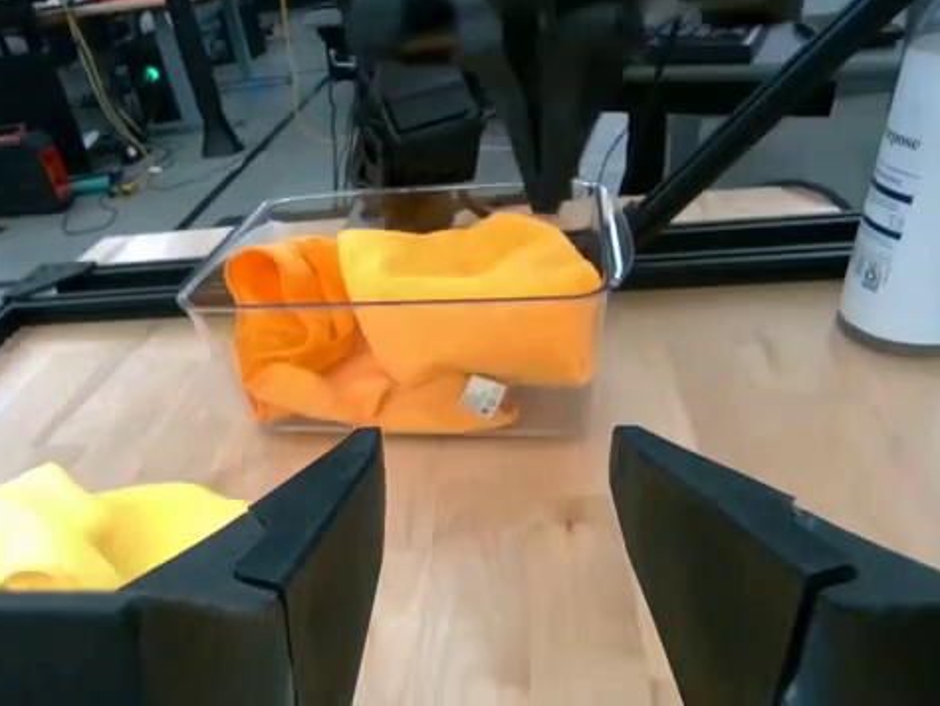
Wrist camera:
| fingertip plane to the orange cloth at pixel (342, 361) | 10.1 inches. |
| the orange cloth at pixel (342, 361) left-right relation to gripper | Left. |
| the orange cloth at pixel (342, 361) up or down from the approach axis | Down. |
